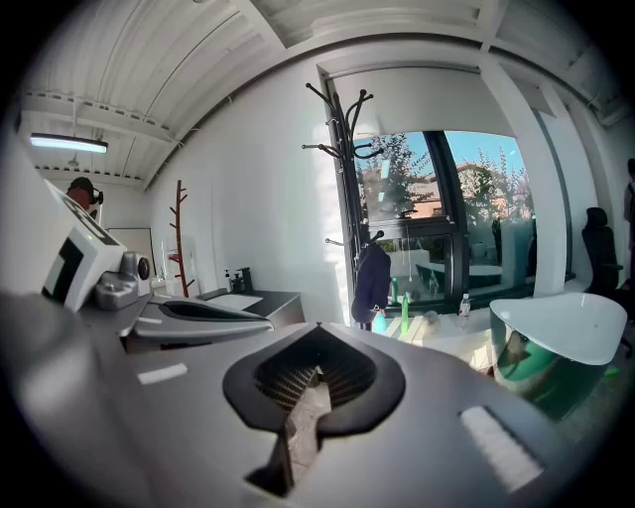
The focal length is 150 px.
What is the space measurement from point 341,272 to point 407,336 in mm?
571

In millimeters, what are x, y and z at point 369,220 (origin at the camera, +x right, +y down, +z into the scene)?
(353, -219, 1013)

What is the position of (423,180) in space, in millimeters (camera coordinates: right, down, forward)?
(730, -506, 873)

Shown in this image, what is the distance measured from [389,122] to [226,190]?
1.334 meters

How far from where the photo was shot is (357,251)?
1.721ft

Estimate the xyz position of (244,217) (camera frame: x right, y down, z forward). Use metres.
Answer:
(-0.542, -0.247, 1.005)

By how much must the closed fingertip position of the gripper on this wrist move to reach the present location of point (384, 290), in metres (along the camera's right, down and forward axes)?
(0.194, 0.058, 0.299)

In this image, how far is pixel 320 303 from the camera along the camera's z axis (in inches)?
33.78

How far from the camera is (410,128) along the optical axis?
2.467 feet

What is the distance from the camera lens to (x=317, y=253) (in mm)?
842

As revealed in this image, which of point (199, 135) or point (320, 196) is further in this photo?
point (199, 135)

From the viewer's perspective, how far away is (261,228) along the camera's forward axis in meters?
0.959

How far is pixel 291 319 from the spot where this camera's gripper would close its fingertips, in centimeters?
73.8

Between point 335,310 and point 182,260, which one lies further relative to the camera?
point 182,260

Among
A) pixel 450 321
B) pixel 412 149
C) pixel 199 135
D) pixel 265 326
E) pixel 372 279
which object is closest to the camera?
pixel 265 326

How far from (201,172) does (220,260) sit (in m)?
0.966

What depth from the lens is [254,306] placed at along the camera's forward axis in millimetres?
730

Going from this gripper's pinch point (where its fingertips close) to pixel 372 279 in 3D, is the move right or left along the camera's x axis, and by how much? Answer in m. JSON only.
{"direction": "right", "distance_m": 0.159}

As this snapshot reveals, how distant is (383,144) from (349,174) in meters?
0.766

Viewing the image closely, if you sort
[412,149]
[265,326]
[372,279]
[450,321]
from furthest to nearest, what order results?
1. [412,149]
2. [450,321]
3. [372,279]
4. [265,326]

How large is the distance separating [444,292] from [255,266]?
143.3 cm

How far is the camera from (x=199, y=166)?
47.72 inches

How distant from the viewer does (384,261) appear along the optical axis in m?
0.393

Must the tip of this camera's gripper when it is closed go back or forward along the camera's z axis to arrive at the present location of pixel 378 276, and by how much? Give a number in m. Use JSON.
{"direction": "forward", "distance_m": 0.295}

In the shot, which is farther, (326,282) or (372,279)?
(326,282)

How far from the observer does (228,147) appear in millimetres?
1049

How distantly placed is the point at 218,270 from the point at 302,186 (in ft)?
3.266
